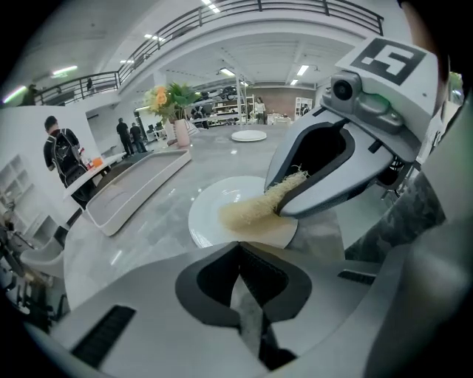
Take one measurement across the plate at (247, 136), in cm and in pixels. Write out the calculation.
True span ≈ 15.1 cm
Edge pixels: (231, 135), (266, 135)
Span in pixels = 266 − 231 = 35 px
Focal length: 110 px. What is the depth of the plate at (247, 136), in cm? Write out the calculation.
Depth = focal length × true span ÷ span in pixels = 110 × 15.1 ÷ 35 = 47.5 cm
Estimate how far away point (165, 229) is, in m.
0.15
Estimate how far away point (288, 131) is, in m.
0.10
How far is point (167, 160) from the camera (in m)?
0.34
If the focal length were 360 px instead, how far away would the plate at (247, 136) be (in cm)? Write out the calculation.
Depth = focal length × true span ÷ span in pixels = 360 × 15.1 ÷ 35 = 155.3 cm
